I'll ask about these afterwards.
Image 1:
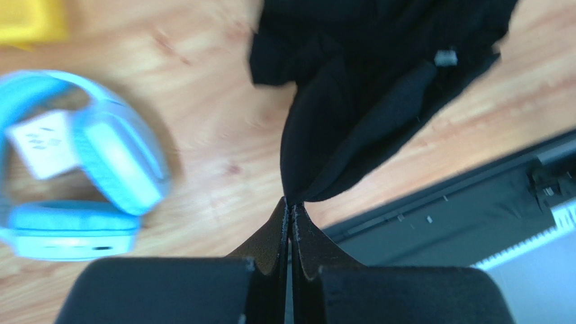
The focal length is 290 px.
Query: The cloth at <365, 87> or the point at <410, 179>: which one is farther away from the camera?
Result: the point at <410, 179>
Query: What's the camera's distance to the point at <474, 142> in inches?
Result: roughly 16.3 in
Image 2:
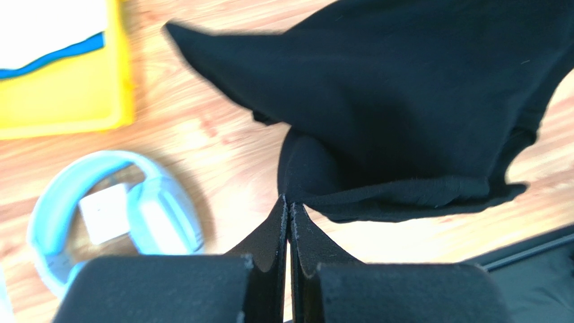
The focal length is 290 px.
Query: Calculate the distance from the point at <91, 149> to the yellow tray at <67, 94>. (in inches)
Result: roughly 3.3 in
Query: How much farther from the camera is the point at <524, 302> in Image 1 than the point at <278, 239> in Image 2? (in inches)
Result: 14.3 in
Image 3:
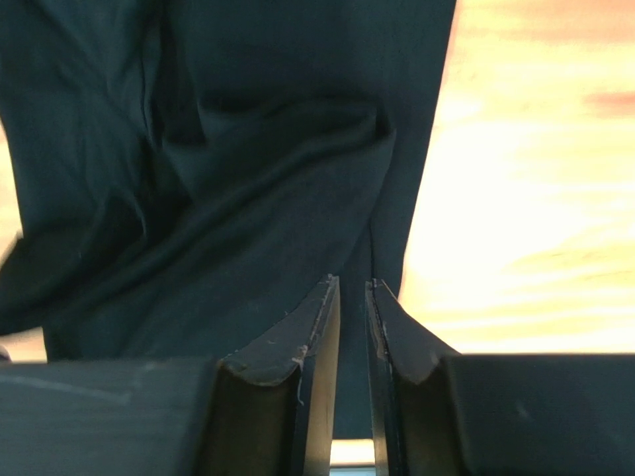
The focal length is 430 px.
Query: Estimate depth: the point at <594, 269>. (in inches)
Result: roughly 10.1 in
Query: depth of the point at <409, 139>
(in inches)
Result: roughly 9.7 in
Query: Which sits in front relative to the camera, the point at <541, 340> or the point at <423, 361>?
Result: the point at <423, 361>
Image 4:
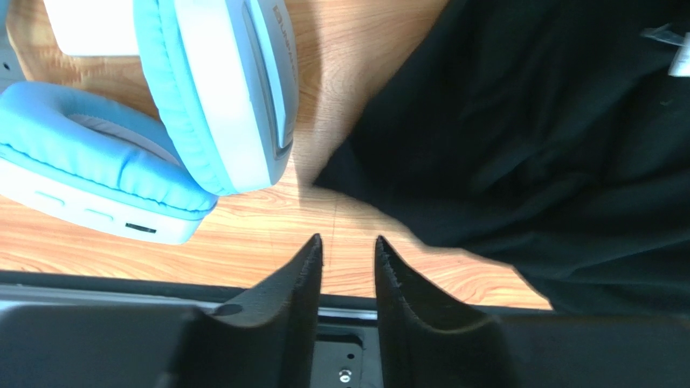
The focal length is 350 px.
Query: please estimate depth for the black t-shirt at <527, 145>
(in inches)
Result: roughly 9.0 in
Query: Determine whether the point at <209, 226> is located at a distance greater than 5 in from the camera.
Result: yes
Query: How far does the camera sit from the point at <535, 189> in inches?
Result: roughly 9.6 in
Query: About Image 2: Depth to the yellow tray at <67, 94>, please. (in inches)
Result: roughly 15.8 in
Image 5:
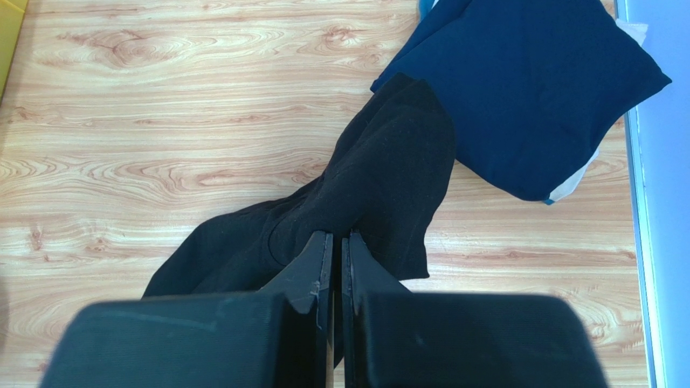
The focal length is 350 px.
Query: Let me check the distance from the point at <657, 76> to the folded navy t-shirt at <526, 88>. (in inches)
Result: roughly 5.1 in
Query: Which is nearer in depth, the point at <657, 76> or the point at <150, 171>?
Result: the point at <657, 76>
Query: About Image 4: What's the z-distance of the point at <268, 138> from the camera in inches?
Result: roughly 6.4 in
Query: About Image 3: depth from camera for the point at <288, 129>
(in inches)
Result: roughly 10.0 in
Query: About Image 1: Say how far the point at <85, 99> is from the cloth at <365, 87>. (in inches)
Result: roughly 13.0 in
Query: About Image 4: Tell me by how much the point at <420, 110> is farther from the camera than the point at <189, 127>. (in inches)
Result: roughly 3.0 in
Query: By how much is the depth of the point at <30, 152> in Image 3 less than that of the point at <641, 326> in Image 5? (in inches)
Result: 5.2 in
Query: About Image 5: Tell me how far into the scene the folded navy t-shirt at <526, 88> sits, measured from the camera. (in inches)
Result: roughly 14.0 in
